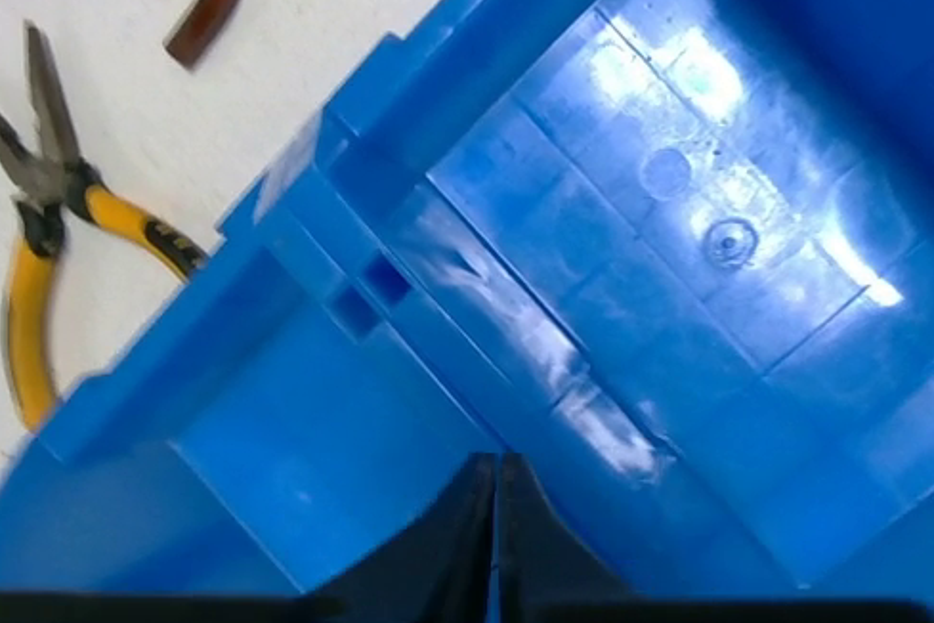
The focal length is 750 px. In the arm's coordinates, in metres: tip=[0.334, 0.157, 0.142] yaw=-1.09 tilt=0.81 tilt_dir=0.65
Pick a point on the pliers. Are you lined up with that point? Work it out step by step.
Pliers: at (52, 180)
Where the gripper would land if lowered vertically: (522, 447)
Error right in the image ≈ -0.208 m
Error up in the image ≈ 0.083 m
Image right, in the arm's axes = (cos(yaw), sin(yaw)) = (cos(-1.09), sin(-1.09)) = (0.462, -0.887)
Image up, in the arm's axes = (-sin(yaw), cos(yaw)) = (0.887, 0.462)
Move = error right × image right + error up × image up = -0.208 × (0.462, -0.887) + 0.083 × (0.887, 0.462) = (-0.022, 0.223) m
Goal = tip + move = (0.334, 0.157) + (-0.022, 0.223) = (0.312, 0.380) m
Length of the move = √((-0.022)² + 0.223²) = 0.224 m
Lined up (within 0.02 m)? 0.224 ≥ 0.02, so no
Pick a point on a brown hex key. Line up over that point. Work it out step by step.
Brown hex key: at (209, 14)
Where the gripper would land if lowered vertically: (522, 447)
Error right in the image ≈ -0.137 m
Error up in the image ≈ 0.141 m
Image right, in the arm's axes = (cos(yaw), sin(yaw)) = (cos(-1.09), sin(-1.09)) = (0.462, -0.887)
Image up, in the arm's axes = (-sin(yaw), cos(yaw)) = (0.887, 0.462)
Move = error right × image right + error up × image up = -0.137 × (0.462, -0.887) + 0.141 × (0.887, 0.462) = (0.062, 0.187) m
Goal = tip + move = (0.334, 0.157) + (0.062, 0.187) = (0.396, 0.344) m
Length of the move = √(0.062² + 0.187²) = 0.197 m
Lined up before the move (within 0.02 m)? 0.197 ≥ 0.02, so no
